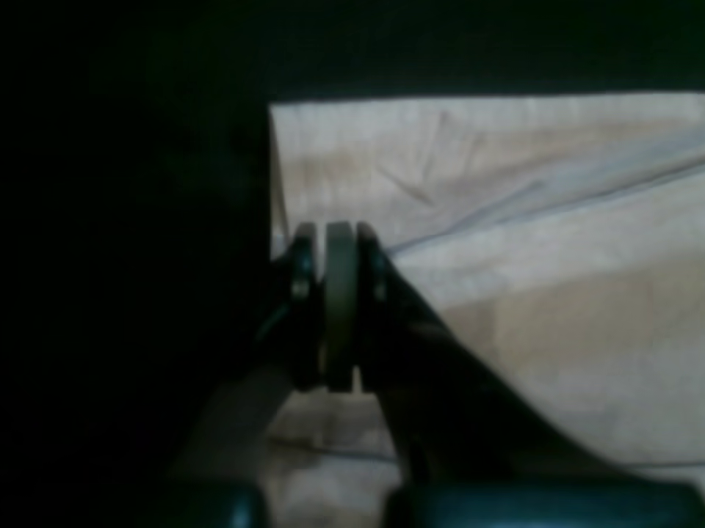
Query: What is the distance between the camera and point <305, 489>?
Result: Approx. 17.7 centimeters.
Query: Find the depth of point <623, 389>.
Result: Approx. 17.6 centimeters.
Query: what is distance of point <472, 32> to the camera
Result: Approx. 15.4 centimeters.
